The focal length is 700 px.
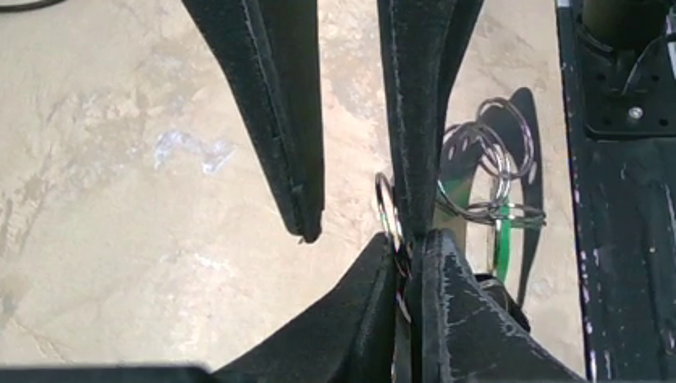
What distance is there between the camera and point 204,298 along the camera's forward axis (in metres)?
0.454

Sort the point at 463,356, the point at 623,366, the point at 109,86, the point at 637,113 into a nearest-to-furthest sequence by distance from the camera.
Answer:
the point at 463,356
the point at 623,366
the point at 637,113
the point at 109,86

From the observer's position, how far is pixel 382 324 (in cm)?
10.1

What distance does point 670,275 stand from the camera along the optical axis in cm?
41.1

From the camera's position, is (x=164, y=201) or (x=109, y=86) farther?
(x=109, y=86)

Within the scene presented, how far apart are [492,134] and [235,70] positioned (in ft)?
1.286

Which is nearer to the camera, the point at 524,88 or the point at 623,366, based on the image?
the point at 623,366

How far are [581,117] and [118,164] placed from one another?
328 mm

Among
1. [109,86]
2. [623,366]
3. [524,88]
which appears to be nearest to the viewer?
[623,366]

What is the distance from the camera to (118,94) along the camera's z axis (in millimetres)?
547

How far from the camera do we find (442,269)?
0.390 feet

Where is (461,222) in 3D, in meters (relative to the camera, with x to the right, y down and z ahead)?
(0.082, 0.020, 0.455)

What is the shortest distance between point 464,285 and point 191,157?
417 mm

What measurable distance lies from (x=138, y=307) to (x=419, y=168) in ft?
1.212

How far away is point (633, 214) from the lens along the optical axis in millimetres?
435

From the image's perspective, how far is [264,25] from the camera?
0.111 m

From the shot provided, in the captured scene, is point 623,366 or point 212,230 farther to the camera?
point 212,230

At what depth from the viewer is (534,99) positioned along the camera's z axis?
19.54 inches

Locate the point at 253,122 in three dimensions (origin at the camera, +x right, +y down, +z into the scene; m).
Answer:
(-0.014, -0.012, 0.122)

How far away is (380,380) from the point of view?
97mm

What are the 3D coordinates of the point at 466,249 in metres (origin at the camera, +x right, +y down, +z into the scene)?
(0.083, 0.037, 0.445)

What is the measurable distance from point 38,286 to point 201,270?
10.1cm

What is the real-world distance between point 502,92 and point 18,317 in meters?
0.347
